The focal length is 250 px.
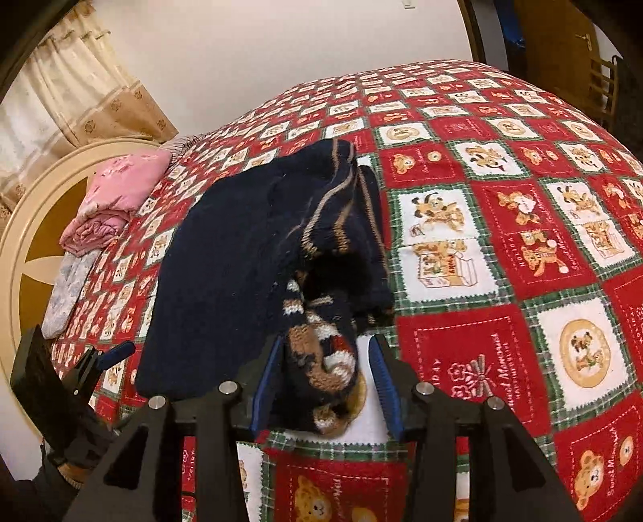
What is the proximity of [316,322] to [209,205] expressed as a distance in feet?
0.747

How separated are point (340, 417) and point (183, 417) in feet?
0.318

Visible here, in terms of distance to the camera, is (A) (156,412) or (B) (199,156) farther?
(B) (199,156)

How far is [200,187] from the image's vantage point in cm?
49.7

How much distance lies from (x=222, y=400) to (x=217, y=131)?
1.351 metres

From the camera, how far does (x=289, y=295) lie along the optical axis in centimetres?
15.3

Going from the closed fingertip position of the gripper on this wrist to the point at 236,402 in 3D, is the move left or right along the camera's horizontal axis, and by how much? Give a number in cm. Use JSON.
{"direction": "left", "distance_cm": 3.0}

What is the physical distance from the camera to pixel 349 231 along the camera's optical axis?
160 mm

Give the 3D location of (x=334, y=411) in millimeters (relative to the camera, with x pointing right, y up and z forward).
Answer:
(7, -80, 132)

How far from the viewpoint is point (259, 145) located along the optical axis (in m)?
0.522

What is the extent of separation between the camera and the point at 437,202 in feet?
0.722

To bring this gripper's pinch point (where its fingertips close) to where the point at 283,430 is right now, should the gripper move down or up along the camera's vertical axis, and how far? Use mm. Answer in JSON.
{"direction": "down", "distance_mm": 71}

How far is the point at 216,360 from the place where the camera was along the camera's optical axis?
17.4 cm

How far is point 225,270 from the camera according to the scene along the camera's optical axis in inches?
8.20

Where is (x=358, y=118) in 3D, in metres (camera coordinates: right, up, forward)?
(0.068, 0.311, 0.410)

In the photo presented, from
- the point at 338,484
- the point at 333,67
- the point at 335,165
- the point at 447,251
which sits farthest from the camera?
the point at 333,67

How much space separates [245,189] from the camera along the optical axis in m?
0.271

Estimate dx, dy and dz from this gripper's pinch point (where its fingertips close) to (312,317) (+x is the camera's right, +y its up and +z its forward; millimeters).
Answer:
(-8, 12, 19)

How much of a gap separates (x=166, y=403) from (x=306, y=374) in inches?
3.00

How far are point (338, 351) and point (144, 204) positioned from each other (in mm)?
842

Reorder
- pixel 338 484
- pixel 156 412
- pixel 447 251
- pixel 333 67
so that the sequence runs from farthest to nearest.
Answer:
pixel 333 67, pixel 447 251, pixel 338 484, pixel 156 412

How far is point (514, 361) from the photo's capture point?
11.6 cm

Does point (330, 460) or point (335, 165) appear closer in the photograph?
point (330, 460)

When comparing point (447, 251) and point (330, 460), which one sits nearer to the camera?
point (330, 460)

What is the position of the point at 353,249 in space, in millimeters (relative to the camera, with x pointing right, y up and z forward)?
(19, 18, 157)

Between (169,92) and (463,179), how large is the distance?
6.546 feet

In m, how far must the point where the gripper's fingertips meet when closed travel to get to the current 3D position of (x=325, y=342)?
0.008
